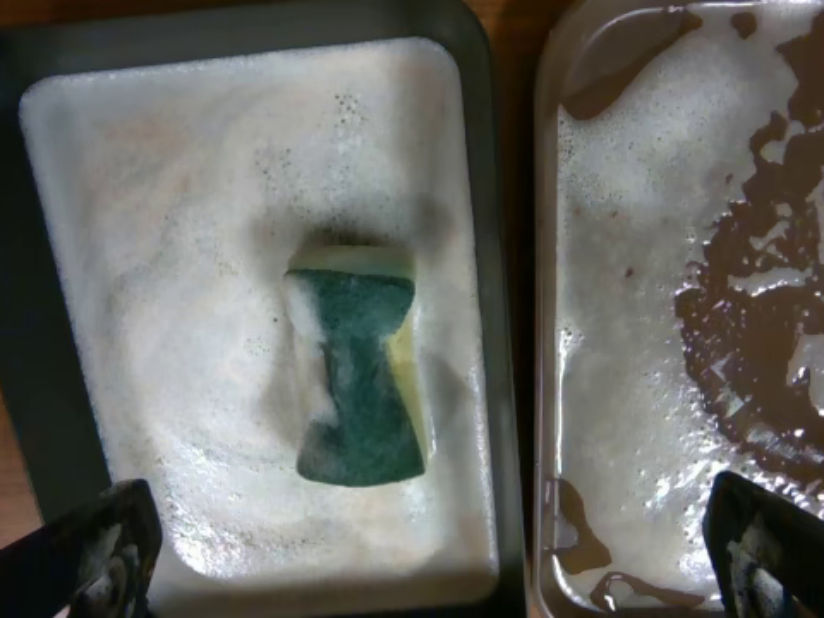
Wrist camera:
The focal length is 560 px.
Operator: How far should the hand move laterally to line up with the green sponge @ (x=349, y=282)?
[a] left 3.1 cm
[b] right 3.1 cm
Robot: [a]
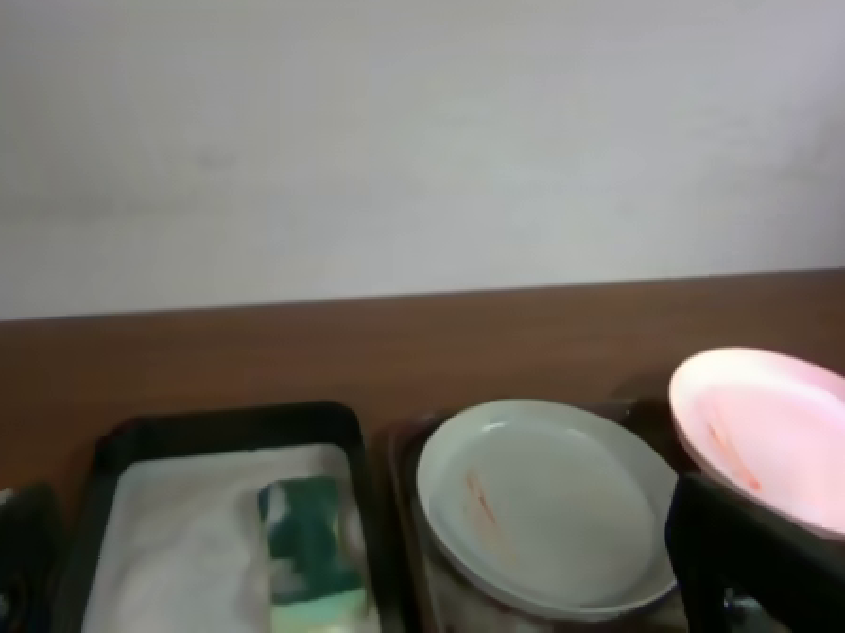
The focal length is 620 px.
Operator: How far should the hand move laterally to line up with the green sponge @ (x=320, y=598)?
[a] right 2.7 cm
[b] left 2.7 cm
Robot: [b]
